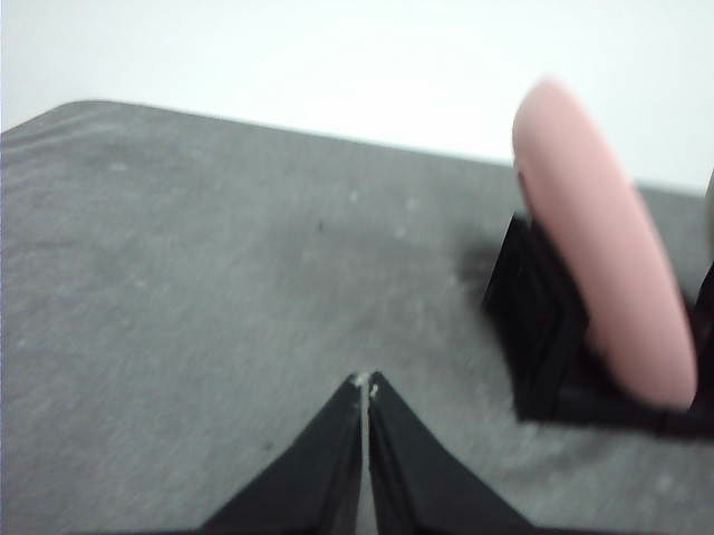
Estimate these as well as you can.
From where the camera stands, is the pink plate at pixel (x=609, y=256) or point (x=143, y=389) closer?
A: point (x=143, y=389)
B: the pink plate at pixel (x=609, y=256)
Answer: B
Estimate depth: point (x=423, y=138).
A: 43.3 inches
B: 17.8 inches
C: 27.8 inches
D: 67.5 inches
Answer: C
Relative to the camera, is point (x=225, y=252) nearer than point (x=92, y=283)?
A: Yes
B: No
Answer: B
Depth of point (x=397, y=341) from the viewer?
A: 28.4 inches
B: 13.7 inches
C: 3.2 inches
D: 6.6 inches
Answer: B
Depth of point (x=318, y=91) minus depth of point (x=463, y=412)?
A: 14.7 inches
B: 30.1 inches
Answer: A
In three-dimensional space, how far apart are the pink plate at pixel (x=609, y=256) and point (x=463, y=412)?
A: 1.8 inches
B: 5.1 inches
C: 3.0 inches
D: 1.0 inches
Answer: B
